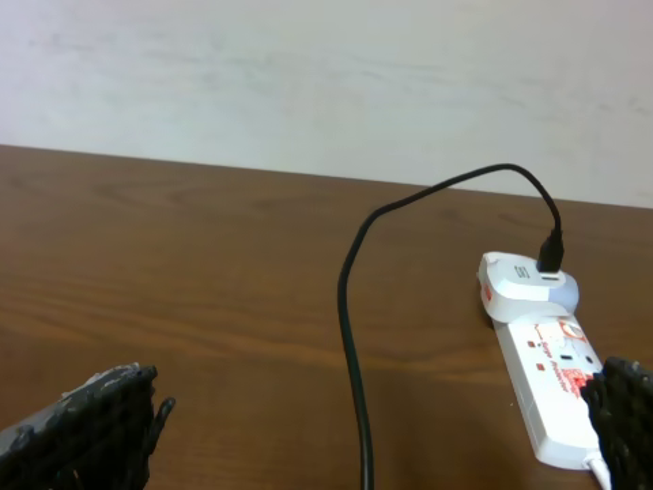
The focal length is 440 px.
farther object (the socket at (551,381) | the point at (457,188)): point at (457,188)
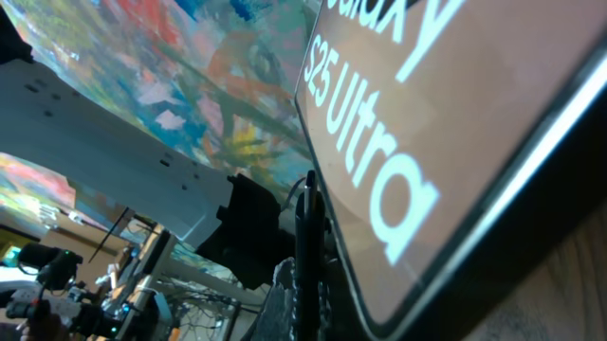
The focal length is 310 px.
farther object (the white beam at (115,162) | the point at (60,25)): point at (60,25)
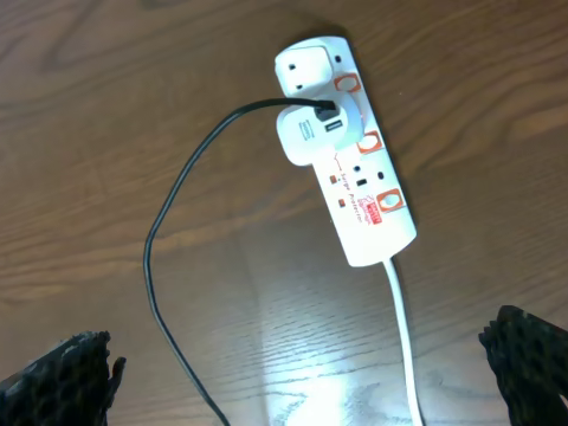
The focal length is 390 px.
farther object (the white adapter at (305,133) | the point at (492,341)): white adapter at (305,133)
